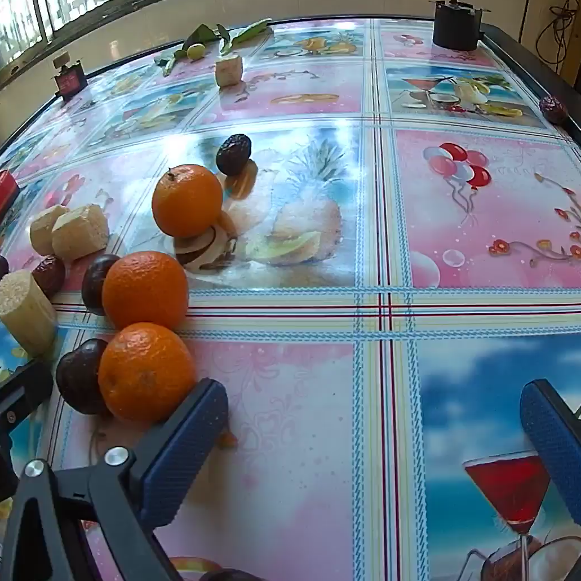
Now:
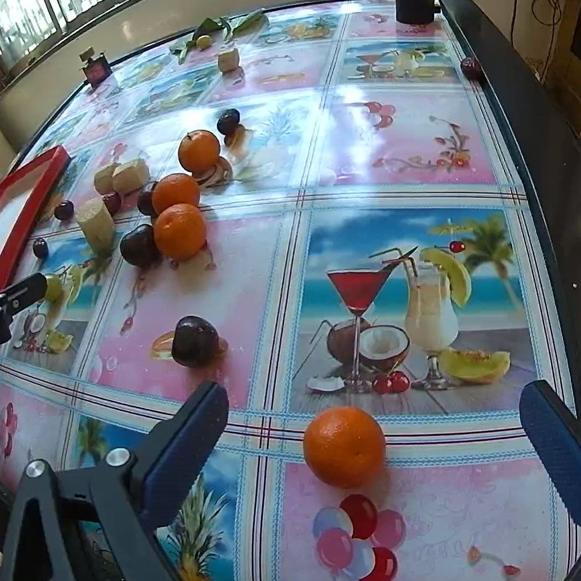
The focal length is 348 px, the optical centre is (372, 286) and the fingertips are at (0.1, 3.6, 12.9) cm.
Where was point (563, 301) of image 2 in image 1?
out of view
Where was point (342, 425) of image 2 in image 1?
out of view
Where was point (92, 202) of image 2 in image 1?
[19, 275]
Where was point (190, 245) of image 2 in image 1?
[168, 404]
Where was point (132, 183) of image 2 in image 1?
[80, 245]
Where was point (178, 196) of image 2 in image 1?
[144, 299]
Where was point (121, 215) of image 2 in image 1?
[66, 297]
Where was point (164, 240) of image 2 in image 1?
[116, 389]
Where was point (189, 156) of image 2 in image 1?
[170, 210]
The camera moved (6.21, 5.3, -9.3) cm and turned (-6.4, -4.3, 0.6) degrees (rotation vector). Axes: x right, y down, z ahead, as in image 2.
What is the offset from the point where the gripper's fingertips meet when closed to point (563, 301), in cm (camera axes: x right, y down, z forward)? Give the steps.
Match in image 1: out of view, so can't triangulate
Depth ≈ 16.8 cm
Right of the camera ≈ 10.4 cm
Down from the camera ≈ 0.8 cm
Offset = (right, down, depth) − fingertips = (10.4, 0.8, 16.8) − (0.1, 3.6, 12.9) = (10.3, -2.8, 3.9) cm
Between the fingers? no
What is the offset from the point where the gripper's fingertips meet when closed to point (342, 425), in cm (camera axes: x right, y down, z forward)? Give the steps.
Match in image 1: out of view, so can't triangulate
Depth ≈ 12.5 cm
Right of the camera ≈ -1.2 cm
Down from the camera ≈ 5.3 cm
Offset = (right, down, depth) − fingertips = (-1.2, 5.3, 12.5) − (0.1, 3.6, 12.9) = (-1.3, 1.7, -0.4) cm
Between the fingers? maybe
